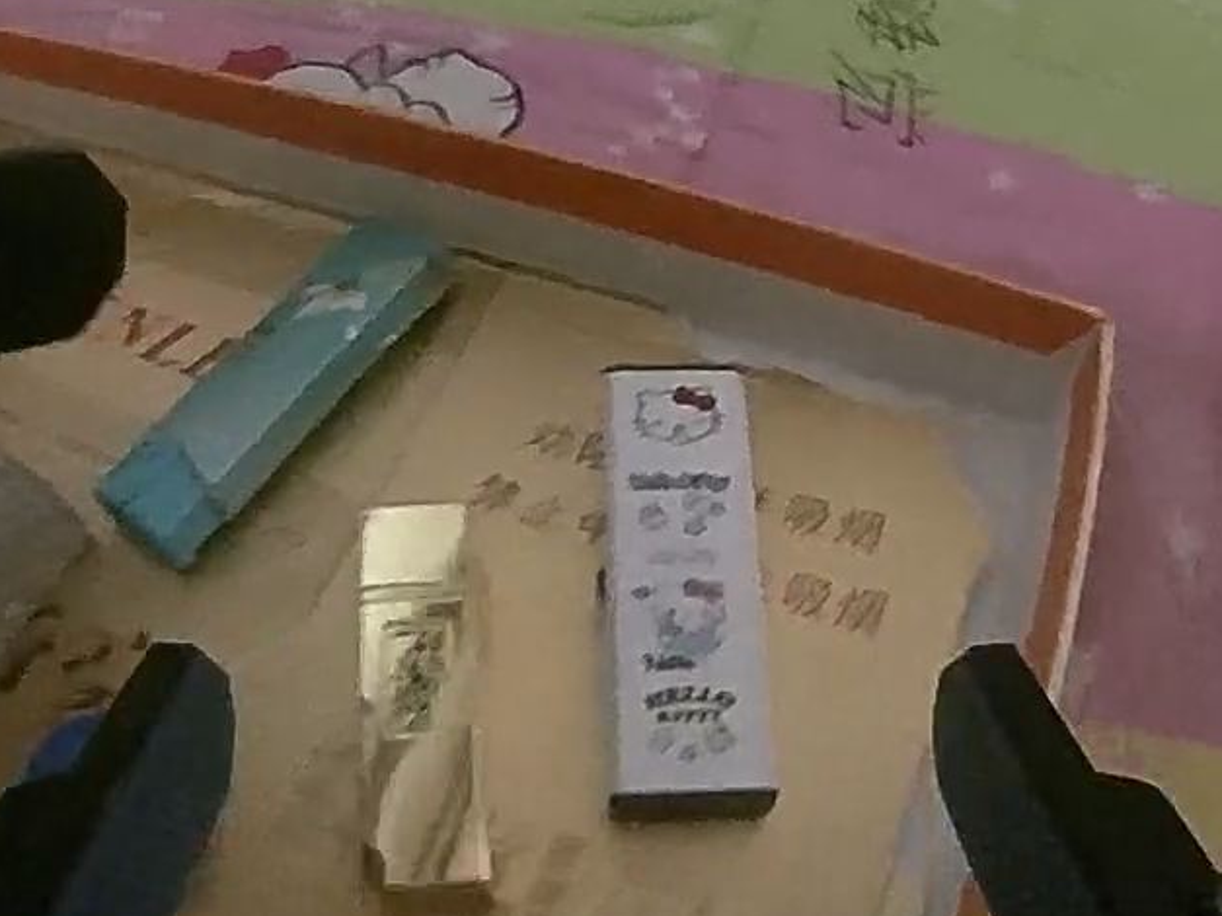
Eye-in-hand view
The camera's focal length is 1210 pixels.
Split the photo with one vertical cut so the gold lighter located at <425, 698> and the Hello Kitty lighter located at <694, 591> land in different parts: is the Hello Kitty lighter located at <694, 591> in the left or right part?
right
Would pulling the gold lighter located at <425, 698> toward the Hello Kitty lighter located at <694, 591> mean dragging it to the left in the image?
no
